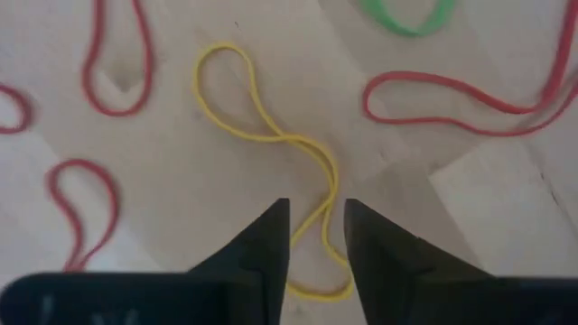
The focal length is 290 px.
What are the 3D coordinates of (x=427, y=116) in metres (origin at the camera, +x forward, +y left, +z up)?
(0.133, -0.064, 0.021)

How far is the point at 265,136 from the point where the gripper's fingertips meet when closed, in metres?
0.046

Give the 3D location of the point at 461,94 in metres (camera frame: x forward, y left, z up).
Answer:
(0.130, -0.078, 0.030)

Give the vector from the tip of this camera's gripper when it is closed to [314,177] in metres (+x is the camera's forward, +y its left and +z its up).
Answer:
(0.033, -0.003, 0.011)

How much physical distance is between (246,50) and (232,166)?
2.10 inches

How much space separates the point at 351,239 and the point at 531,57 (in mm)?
115

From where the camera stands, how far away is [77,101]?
135 millimetres

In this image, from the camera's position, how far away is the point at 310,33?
12.5cm

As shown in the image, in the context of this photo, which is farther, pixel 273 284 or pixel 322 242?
pixel 322 242

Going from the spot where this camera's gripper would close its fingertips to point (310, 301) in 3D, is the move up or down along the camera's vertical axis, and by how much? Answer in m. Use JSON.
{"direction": "down", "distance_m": 0.059}

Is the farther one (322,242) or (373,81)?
(322,242)

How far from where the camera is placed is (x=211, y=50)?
0.127 meters

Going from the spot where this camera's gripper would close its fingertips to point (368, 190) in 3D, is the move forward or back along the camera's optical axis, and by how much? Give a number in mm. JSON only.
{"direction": "forward", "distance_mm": 34}

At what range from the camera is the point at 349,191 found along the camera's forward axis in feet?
0.473

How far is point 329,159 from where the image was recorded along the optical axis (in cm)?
13.9

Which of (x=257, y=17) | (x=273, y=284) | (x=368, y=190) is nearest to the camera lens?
(x=273, y=284)

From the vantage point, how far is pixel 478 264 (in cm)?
15.4

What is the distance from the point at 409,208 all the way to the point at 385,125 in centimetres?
4.4

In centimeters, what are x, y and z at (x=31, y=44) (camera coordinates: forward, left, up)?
(12.8, 11.2, 5.1)

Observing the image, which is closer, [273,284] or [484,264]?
[273,284]

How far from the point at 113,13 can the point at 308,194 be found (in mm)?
118

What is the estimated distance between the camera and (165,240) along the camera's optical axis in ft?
0.504

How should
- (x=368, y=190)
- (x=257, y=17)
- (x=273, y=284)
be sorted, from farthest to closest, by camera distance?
1. (x=368, y=190)
2. (x=257, y=17)
3. (x=273, y=284)

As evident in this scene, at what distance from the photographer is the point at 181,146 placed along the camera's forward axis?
0.139m

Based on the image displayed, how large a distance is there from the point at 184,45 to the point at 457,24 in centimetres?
11.6

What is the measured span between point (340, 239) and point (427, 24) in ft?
0.350

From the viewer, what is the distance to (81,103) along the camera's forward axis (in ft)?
0.442
